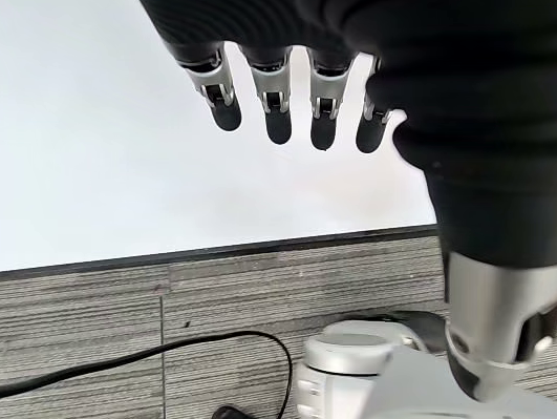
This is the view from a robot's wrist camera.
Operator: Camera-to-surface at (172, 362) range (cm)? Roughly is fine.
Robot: around 56 cm
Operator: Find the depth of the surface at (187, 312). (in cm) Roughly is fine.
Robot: around 58 cm
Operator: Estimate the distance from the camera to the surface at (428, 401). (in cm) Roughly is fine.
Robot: around 17 cm
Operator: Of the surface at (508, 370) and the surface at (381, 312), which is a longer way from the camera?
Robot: the surface at (381, 312)
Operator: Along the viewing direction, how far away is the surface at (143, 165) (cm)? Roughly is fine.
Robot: around 40 cm
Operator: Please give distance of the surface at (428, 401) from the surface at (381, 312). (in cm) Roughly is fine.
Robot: around 43 cm
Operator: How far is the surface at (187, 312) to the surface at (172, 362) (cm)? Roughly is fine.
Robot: around 8 cm
